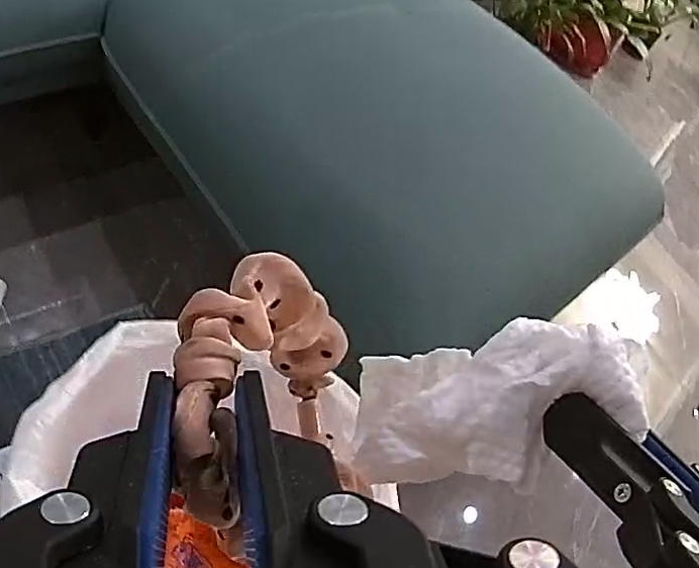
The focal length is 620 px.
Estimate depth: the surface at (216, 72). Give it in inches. roughly 29.7 inches
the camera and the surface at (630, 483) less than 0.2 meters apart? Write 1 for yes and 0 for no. 1
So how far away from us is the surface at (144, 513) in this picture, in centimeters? roughly 8.1 centimeters
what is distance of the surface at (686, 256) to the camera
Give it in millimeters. roughly 1916 millimeters
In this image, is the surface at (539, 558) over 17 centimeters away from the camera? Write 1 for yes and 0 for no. 0
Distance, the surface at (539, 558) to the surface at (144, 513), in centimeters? roughly 5.6 centimeters
